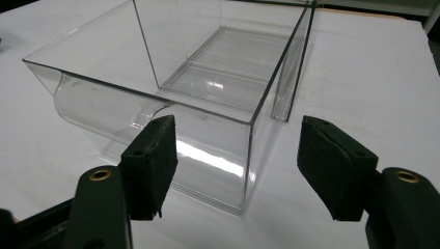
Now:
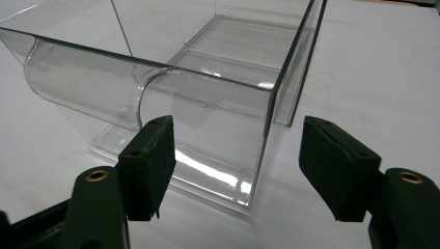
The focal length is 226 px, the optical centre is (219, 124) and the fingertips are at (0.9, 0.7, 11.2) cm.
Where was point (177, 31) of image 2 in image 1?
[181, 45]
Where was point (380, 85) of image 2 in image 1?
[367, 88]
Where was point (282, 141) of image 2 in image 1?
[280, 133]
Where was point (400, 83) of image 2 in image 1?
[384, 86]
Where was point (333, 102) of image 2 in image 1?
[325, 102]
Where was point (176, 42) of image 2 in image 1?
[180, 56]
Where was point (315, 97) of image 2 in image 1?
[310, 97]
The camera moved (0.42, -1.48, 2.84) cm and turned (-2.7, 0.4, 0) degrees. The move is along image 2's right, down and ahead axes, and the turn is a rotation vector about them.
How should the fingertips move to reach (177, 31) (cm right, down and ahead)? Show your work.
Same point in image 1: (181, 45)
Lens distortion: small
With the camera's turn undone = (181, 45) rotated by (2.7, -0.4, 0) degrees = (179, 33)
Disparity in x = 179 - 177 = 2 px, too small to triangulate
Depth ≈ 27.0 cm
Right of the camera = (x - centre x) · depth / focal length = (177 - 219) · 27.0 / 226 = -5.0 cm
Down from the camera = (y - centre y) · depth / focal length = (31 - 124) · 27.0 / 226 = -11.1 cm
From the fingertips = (right, down, depth) - fingertips = (-5.0, -11.1, 27.0) - (0.9, 0.7, 11.2) = (-5.9, -11.8, 15.8) cm
Between the fingers? no
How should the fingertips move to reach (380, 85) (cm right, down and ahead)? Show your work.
Same point in image 1: (367, 88)
Lens distortion: small
With the camera's turn undone = (367, 88) rotated by (2.7, -0.4, 0) degrees = (366, 77)
Disparity in x = 366 - 380 = -14 px
Pixels from centre = 366 - 219 = 147 px
Depth = (focal length · move right - pixels from centre · move ahead) / disparity = (226 · 0.42 - 147 · 2.84) / (-14) = (94.92 - 417.48) / (-14) = -322.56 / (-14) = 23.0 cm
Right of the camera = (x - centre x) · depth / focal length = (380 - 219) · 23.0 / 226 = 16.4 cm
Down from the camera = (y - centre y) · depth / focal length = (85 - 124) · 23.0 / 226 = -4.0 cm
From the fingertips = (right, down, depth) - fingertips = (16.4, -4.0, 23.0) - (0.9, 0.7, 11.2) = (15.5, -4.7, 11.8) cm
Between the fingers? no
